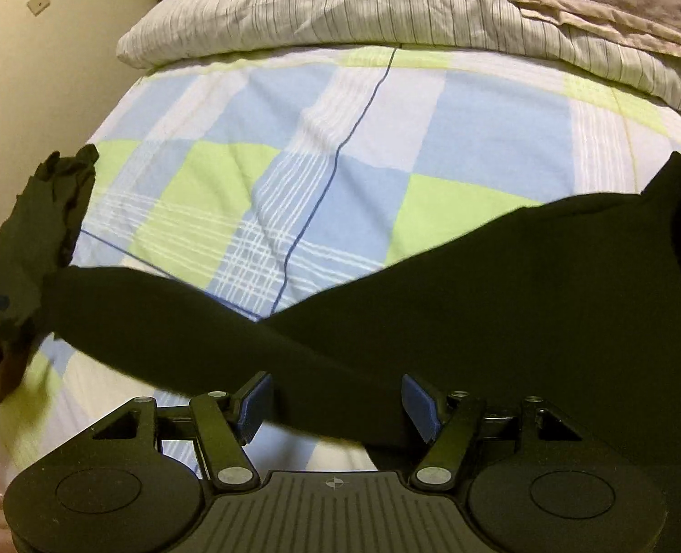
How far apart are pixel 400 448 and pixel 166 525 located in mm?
120

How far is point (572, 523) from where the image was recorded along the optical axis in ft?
0.114

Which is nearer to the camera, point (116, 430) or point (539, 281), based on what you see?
point (116, 430)

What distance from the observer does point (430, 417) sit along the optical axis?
0.095 meters

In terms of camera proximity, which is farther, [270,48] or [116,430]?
[270,48]

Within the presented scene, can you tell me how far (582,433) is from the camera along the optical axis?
6.3cm

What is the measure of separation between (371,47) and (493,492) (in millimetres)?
386

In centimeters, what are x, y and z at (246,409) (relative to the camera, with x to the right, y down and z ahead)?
(-2.9, 4.0, 9.4)

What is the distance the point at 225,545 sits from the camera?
0.035m

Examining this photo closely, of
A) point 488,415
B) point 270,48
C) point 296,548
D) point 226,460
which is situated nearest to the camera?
point 296,548

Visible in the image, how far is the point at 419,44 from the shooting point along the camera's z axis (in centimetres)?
28.7

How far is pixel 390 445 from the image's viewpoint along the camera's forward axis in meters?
0.138

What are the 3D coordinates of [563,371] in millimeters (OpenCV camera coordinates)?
(122, 49, 148)

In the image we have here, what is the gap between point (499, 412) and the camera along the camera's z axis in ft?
0.284

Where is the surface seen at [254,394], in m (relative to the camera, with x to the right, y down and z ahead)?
(-0.029, 0.039, 0.105)

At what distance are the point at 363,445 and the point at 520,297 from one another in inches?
4.54

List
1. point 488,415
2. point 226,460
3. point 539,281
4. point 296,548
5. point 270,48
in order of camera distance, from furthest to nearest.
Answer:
point 270,48 → point 539,281 → point 488,415 → point 226,460 → point 296,548

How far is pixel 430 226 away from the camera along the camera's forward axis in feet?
0.675

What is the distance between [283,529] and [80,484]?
0.041 meters

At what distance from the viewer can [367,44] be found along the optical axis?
308 mm

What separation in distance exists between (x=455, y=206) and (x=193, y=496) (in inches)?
8.20

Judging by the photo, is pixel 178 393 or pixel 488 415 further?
pixel 178 393

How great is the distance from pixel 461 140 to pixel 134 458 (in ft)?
0.857
